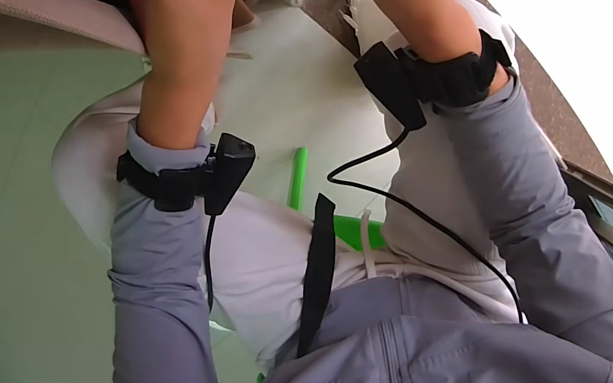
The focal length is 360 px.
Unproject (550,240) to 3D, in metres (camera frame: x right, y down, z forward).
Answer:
(0.182, 0.045, 0.229)

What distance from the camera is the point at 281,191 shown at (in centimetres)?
77.8

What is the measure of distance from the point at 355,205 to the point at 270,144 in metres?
0.225

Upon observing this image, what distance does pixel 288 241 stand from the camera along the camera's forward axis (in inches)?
15.95

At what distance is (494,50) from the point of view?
0.199 meters

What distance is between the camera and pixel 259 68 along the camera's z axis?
67.9 cm

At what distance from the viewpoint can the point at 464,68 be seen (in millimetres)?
201

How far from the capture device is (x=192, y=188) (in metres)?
0.267

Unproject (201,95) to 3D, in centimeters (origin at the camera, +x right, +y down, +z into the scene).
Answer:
(-6.9, -6.1, 22.4)

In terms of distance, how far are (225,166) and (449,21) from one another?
0.197 meters

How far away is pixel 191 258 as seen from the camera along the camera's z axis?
29.5 cm

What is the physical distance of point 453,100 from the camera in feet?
0.725

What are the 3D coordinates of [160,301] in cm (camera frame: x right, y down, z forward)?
(-11.7, 9.4, 27.1)

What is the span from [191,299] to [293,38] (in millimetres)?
535

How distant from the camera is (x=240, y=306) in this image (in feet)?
1.212
